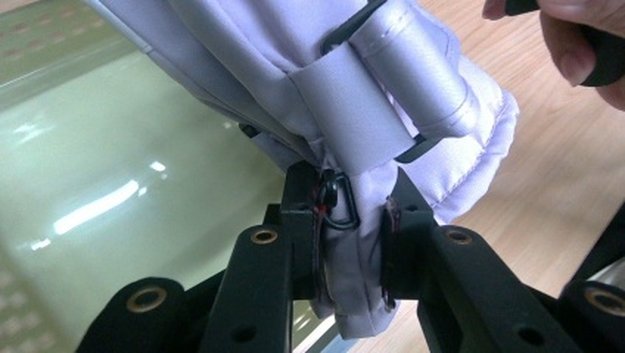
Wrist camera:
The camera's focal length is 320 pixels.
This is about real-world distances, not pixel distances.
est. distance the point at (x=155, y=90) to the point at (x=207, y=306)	23.8 centimetres.
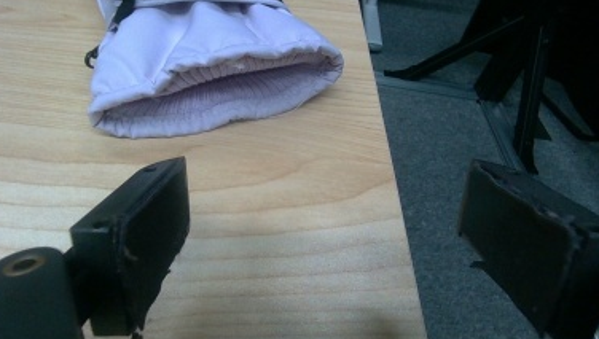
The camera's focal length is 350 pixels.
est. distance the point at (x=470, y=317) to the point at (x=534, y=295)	80.8 centimetres.
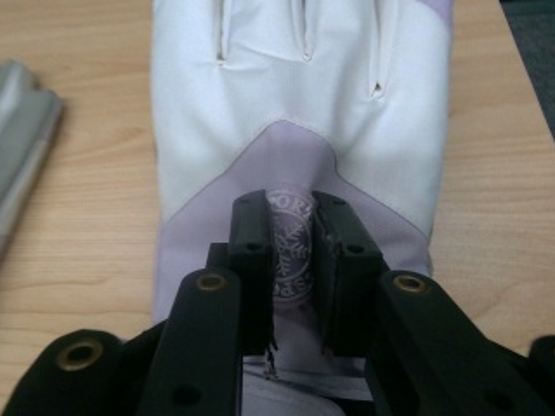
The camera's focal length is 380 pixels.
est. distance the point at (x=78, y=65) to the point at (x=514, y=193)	28.4 centimetres.
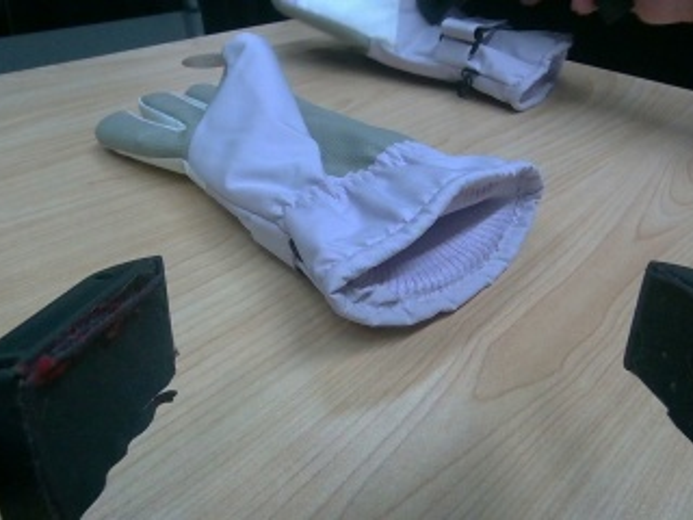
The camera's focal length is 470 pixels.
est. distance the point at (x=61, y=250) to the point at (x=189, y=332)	8.7 centimetres.
